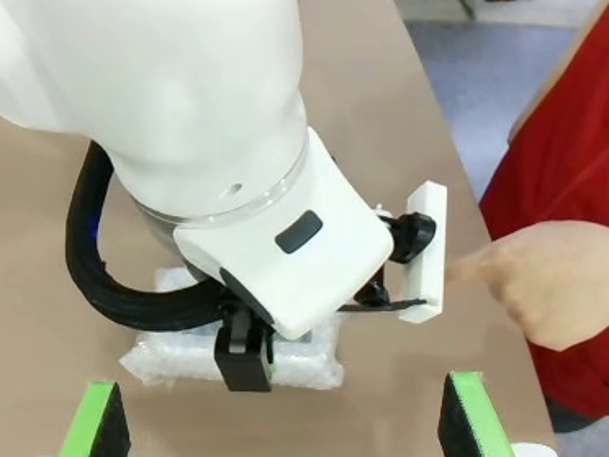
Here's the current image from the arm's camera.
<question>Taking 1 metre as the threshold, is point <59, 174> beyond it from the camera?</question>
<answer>No.</answer>
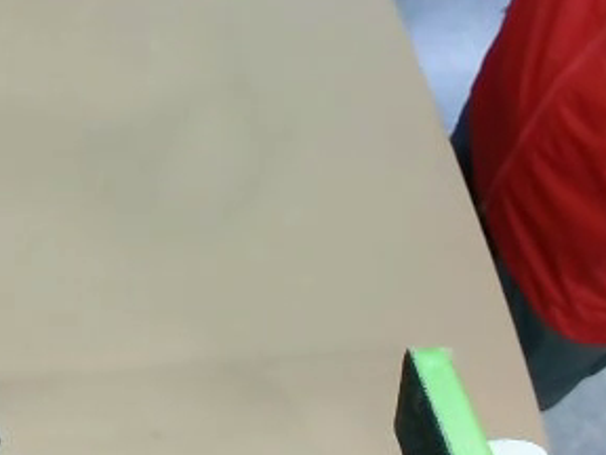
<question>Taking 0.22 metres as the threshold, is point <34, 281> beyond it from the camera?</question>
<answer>Yes.</answer>
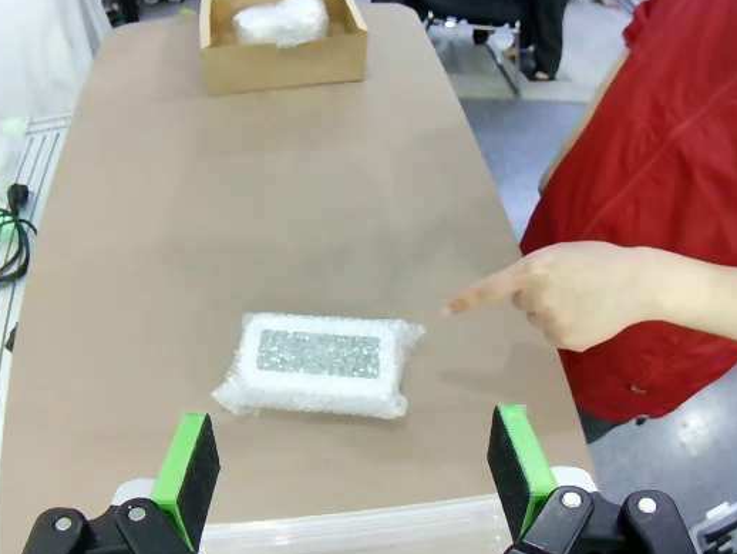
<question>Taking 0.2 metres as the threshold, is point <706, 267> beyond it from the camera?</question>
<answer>Yes.</answer>
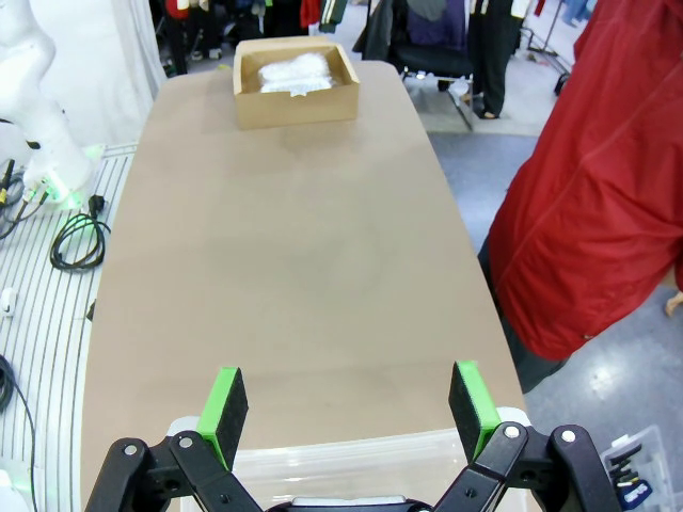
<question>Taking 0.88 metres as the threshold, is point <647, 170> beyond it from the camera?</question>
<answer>No.</answer>
